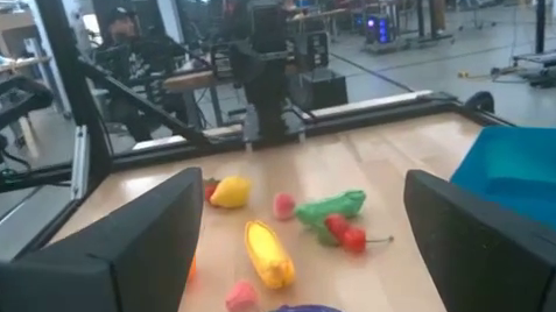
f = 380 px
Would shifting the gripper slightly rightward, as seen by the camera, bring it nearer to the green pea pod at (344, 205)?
yes
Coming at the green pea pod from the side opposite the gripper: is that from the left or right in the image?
right
